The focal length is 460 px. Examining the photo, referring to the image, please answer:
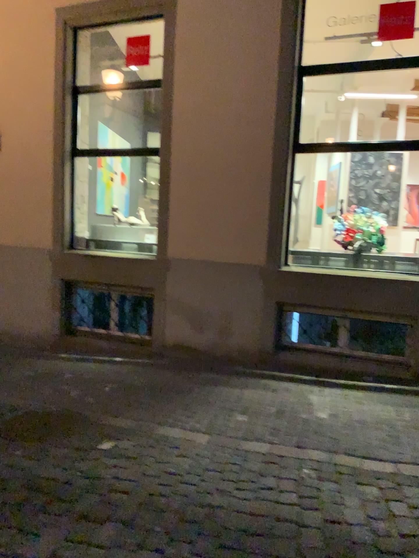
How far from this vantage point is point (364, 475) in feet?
9.69

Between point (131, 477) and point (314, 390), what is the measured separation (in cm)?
224

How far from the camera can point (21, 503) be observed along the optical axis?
260 cm

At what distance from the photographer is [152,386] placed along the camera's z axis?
4.84 m

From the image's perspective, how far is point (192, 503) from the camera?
260 cm

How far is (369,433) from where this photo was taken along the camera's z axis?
3.57m

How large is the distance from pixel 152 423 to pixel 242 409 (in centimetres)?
80

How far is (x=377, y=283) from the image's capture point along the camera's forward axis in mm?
4875

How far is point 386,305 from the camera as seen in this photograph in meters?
4.91

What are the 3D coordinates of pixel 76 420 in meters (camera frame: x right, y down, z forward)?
(-1.12, 1.25, 3.93)

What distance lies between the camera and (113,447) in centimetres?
337

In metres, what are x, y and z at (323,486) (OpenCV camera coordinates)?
(0.69, 1.30, 2.81)

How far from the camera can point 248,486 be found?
2801mm

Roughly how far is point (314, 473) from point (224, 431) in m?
0.86

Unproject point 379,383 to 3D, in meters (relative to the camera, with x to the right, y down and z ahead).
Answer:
(1.73, 1.12, 4.70)
